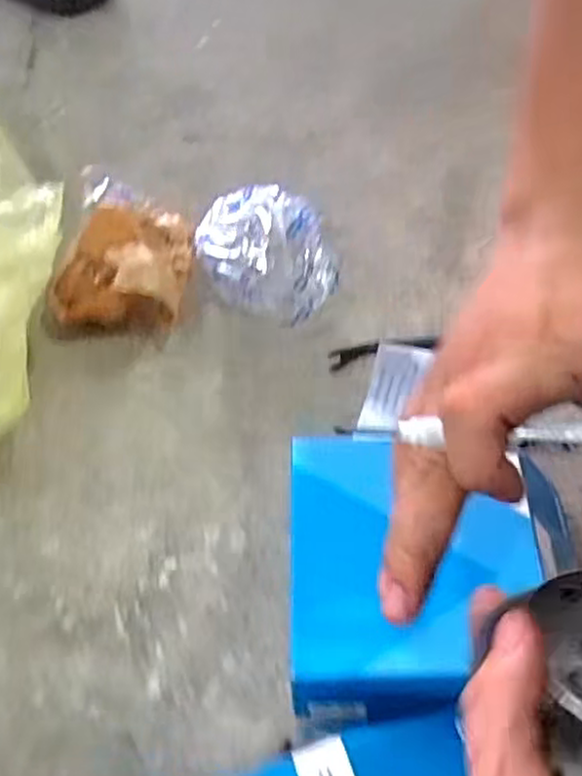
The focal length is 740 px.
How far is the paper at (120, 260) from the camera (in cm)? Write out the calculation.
Edge pixels: (53, 277), (190, 277)
True size ≈ 12.6 cm
Apparent size = 190 − 53 = 137 px
Depth = focal length × true size ÷ apparent size = 740 × 12.6 ÷ 137 = 68.1 cm
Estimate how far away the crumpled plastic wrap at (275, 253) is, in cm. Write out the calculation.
Edge pixels: (195, 253), (335, 254)
True size ≈ 13.4 cm
Apparent size = √((335 − 195)² + (254 − 253)²) = 140 px
Depth = focal length × true size ÷ apparent size = 740 × 13.4 ÷ 140 = 70.8 cm
